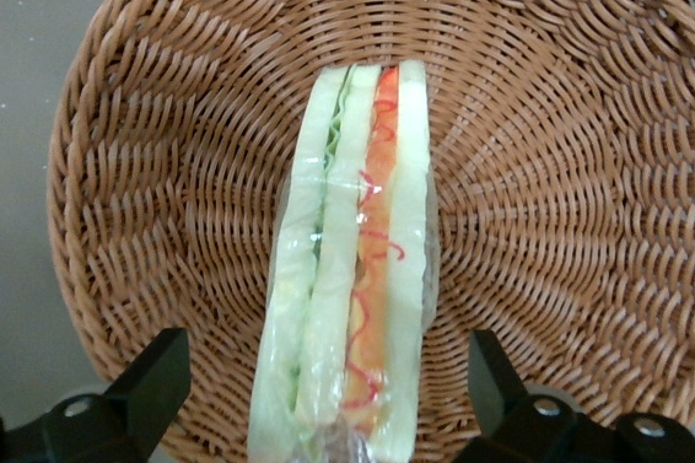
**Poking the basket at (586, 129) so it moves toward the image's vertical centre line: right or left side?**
Right

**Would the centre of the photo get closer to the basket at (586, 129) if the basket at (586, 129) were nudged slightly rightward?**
No

